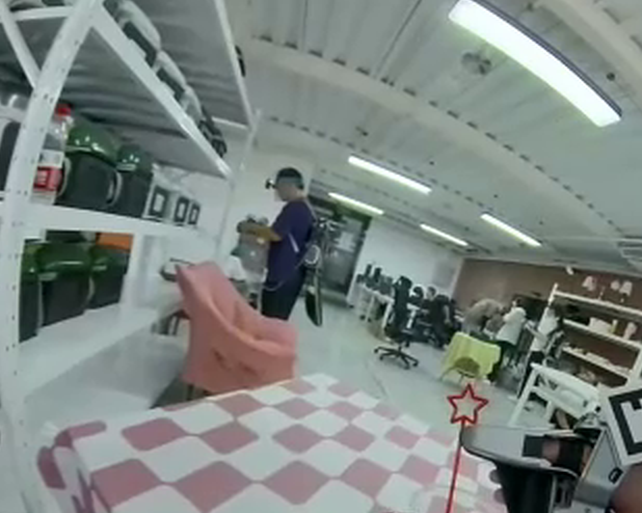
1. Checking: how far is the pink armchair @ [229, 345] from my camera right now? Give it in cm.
148 cm
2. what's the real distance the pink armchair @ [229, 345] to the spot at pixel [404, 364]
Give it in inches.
126 in
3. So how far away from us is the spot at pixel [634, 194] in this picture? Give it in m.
2.47 m
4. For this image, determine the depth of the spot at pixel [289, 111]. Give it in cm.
468 cm
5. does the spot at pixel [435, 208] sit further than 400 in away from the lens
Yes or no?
no
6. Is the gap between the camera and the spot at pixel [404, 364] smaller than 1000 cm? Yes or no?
yes
